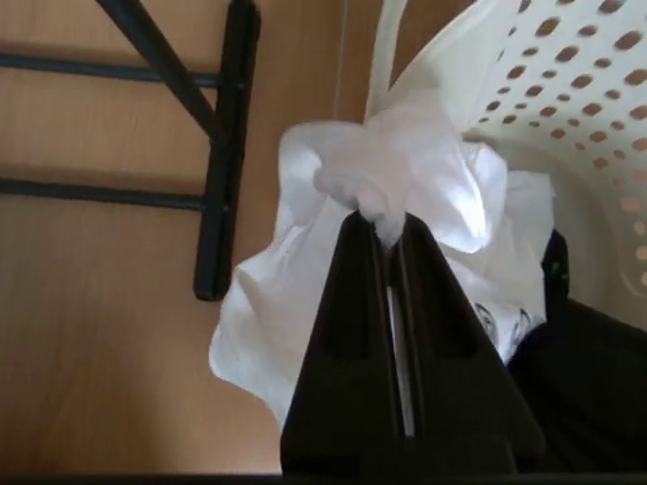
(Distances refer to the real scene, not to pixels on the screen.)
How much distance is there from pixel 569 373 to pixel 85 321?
0.56 m

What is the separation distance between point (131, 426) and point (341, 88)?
525mm

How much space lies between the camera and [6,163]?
59.5 cm

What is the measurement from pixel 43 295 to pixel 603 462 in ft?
2.06

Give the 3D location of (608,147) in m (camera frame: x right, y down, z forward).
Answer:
(0.326, -0.109, 0.473)

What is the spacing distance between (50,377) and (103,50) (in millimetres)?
439

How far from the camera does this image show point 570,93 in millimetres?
436

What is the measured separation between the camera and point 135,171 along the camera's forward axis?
59.3cm

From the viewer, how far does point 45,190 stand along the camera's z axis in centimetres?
58.1

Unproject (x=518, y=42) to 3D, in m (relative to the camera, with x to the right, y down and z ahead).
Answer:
(0.173, -0.178, 0.373)

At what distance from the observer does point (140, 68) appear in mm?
597

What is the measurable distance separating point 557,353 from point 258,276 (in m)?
0.25

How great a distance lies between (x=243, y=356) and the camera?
270 mm

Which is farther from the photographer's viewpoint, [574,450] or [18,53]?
[18,53]

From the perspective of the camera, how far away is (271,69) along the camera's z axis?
0.61 metres

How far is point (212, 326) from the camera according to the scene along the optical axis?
574 mm

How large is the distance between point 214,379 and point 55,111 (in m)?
0.41

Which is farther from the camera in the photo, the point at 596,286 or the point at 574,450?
the point at 596,286

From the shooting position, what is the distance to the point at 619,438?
0.872 feet

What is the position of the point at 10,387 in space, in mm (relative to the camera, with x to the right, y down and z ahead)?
(-396, 184, 573)

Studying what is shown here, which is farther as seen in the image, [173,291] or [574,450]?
[173,291]
